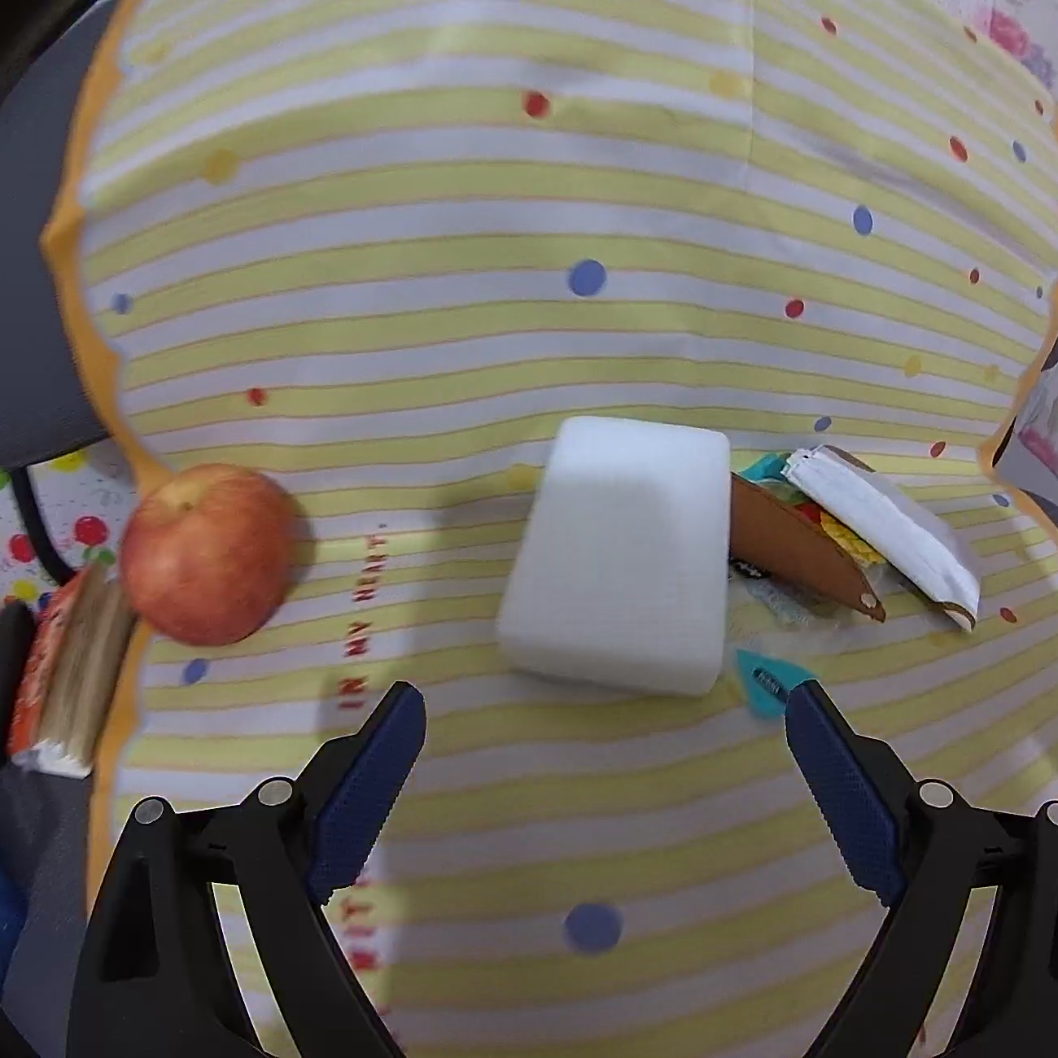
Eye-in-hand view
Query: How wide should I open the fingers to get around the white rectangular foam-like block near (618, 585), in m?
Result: 0.067 m.
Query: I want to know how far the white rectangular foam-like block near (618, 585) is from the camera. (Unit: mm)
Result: 155 mm.
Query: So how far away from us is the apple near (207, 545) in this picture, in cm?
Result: 14.0 cm.
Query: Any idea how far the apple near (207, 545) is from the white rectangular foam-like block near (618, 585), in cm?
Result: 14.9 cm.
